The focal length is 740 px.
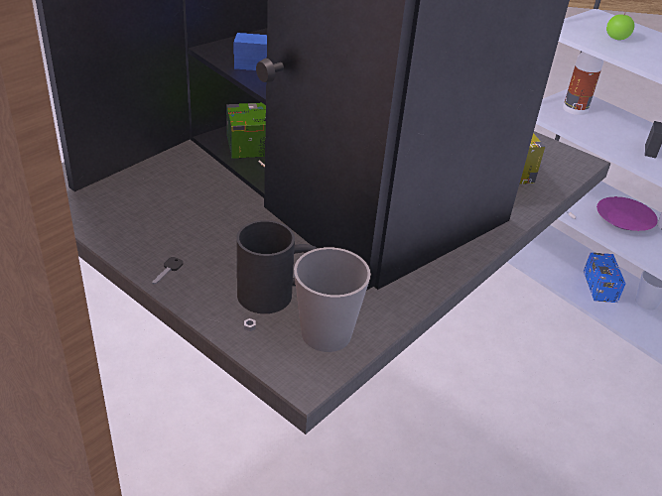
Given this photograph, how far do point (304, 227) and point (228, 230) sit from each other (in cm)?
10.3

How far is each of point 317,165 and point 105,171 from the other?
347 millimetres

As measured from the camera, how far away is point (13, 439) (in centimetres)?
61.3

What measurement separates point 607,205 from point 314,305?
159.5cm

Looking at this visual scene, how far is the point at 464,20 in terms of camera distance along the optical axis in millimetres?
751

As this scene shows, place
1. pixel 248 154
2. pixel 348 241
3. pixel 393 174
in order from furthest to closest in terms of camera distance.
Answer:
pixel 248 154 > pixel 348 241 > pixel 393 174

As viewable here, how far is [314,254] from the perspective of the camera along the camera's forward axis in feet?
2.679

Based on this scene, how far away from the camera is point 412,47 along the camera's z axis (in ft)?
2.367

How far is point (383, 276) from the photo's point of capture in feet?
2.974

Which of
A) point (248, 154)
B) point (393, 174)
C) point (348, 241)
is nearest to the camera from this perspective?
point (393, 174)

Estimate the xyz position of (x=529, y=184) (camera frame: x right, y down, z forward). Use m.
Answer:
(0.298, -0.096, 1.129)

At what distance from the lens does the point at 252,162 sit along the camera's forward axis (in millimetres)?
1109

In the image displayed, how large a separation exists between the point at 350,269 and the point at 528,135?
31.4 cm

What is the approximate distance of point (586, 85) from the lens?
2.028 m

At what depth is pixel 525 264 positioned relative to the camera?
7.558 feet

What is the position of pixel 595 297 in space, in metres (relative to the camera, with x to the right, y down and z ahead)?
(0.764, 0.142, 2.184)

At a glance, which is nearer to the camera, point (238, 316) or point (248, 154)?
point (238, 316)

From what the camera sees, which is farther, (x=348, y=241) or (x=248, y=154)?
(x=248, y=154)

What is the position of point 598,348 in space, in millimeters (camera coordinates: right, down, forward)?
(730, 275, 2055)

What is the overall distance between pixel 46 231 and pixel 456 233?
66.9cm

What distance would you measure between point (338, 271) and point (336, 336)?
0.245 feet

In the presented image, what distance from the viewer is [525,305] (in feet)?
7.134

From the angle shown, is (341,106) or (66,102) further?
(66,102)
